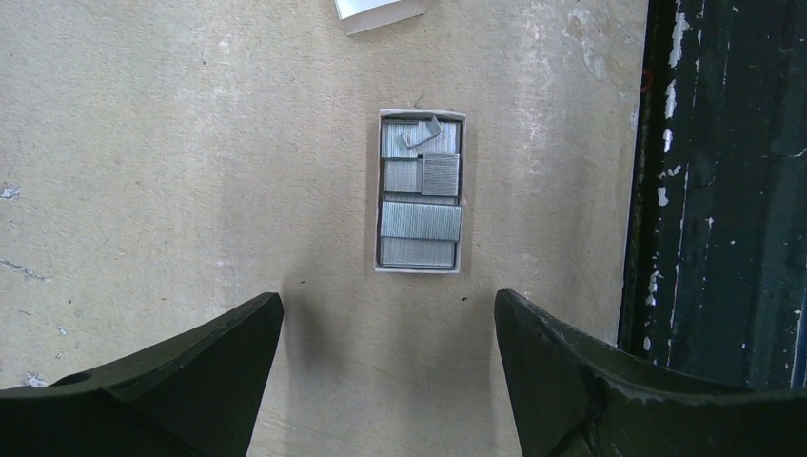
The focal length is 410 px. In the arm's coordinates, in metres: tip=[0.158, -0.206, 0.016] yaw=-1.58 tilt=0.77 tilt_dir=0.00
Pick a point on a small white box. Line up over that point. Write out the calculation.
Small white box: pixel (449, 143)
Going straight down, the gripper lands at: (389, 296)
Error right in the picture ≈ 0.021 m
Error up in the picture ≈ 0.056 m
Picture right, in the arm's axes = (cos(yaw), sin(yaw)) = (cos(-1.58), sin(-1.58)) = (-0.009, -1.000)
Picture up, in the arm's axes = (-sin(yaw), cos(yaw)) = (1.000, -0.009)
Move = error right × picture right + error up × picture up = 0.021 × (-0.009, -1.000) + 0.056 × (1.000, -0.009) = (0.056, -0.022) m
Goal = tip + move = (0.158, -0.206) + (0.056, -0.022) = (0.214, -0.228) m
Length of the move = √(0.056² + (-0.022)²) = 0.060 m
Lined up before moving (within 0.02 m)? 0.060 ≥ 0.02, so no
